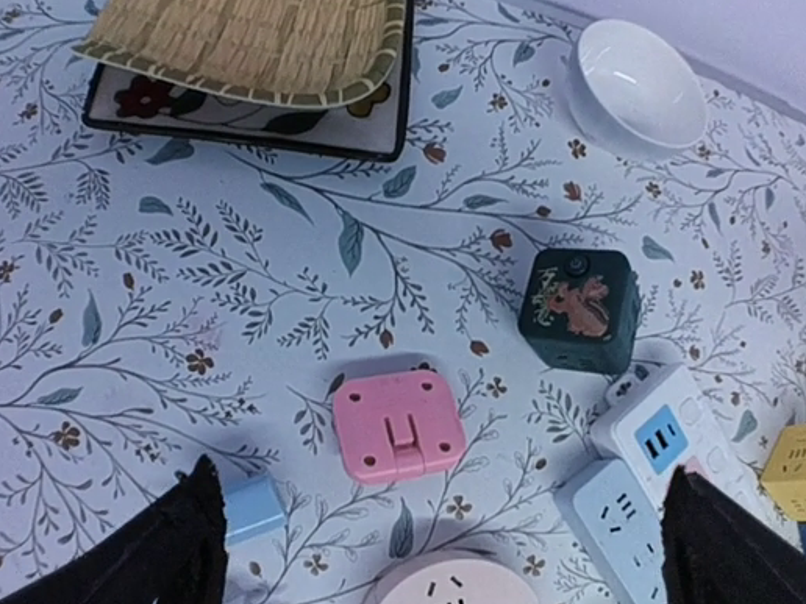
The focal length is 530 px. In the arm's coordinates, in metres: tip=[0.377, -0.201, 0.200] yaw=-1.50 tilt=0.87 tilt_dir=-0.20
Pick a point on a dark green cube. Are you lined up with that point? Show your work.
Dark green cube: pixel (580, 308)
Spot straight below the gripper: (338, 467)
Offset right in the picture ≈ 0.117 m
Offset up in the picture ≈ 0.082 m
Picture right, in the arm's axes = (cos(yaw), sin(yaw)) = (cos(-1.50), sin(-1.50)) = (0.071, -0.997)
Picture up, in the arm's axes = (-sin(yaw), cos(yaw)) = (0.997, 0.071)
Move = offset right × picture right + offset up × picture up = 0.117 × (0.071, -0.997) + 0.082 × (0.997, 0.071) = (0.090, -0.111) m
Goal = tip + move = (0.377, -0.201) + (0.090, -0.111) = (0.467, -0.312) m
Length of the move = √(0.090² + (-0.111)²) = 0.143 m
Lined up (within 0.02 m)? 0.143 ≥ 0.02, so no
